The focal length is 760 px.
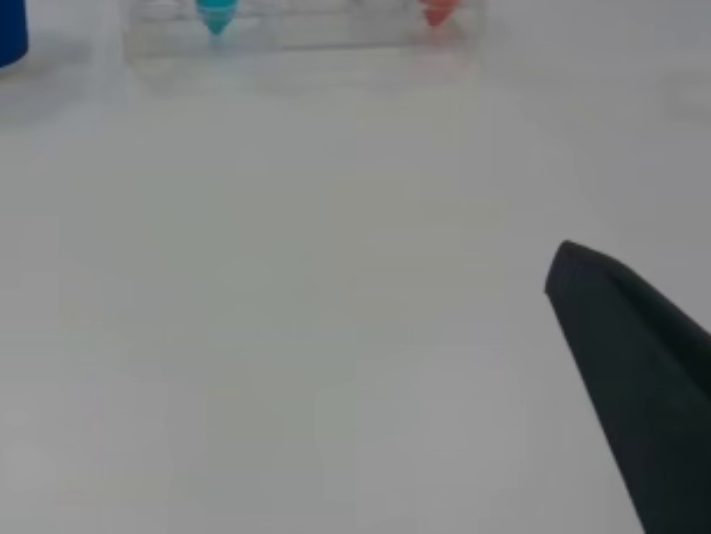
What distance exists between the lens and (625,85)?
0.505 m

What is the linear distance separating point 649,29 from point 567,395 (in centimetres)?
36.1

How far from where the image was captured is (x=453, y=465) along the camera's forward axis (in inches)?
10.83

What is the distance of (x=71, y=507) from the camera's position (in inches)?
9.44

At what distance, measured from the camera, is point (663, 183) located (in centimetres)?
42.4

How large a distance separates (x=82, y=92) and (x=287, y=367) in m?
0.256

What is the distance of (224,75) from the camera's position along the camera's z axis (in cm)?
48.0

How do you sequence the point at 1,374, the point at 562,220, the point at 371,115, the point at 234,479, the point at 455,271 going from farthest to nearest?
the point at 371,115 → the point at 562,220 → the point at 455,271 → the point at 1,374 → the point at 234,479

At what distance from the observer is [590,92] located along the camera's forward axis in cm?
49.7

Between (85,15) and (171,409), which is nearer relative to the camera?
(171,409)

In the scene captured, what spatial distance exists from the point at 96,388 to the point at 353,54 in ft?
1.036

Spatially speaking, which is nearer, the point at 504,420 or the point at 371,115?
the point at 504,420

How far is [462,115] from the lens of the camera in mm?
464

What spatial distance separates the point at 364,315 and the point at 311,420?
0.061 metres

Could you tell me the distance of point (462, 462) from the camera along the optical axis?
276 millimetres

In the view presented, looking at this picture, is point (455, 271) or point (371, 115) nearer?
point (455, 271)

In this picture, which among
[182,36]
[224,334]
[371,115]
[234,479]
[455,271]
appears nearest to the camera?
[234,479]

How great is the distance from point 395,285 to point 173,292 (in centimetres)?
9.8

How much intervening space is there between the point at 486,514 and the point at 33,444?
0.524 feet

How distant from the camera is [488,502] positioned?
26.5 centimetres

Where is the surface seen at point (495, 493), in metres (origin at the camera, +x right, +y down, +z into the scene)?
(0.046, 0.077, 0.268)

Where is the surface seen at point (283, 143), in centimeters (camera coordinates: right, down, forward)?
(-4.2, -6.9, 42.4)

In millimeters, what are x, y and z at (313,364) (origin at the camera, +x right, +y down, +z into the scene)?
(-18, 39, 303)
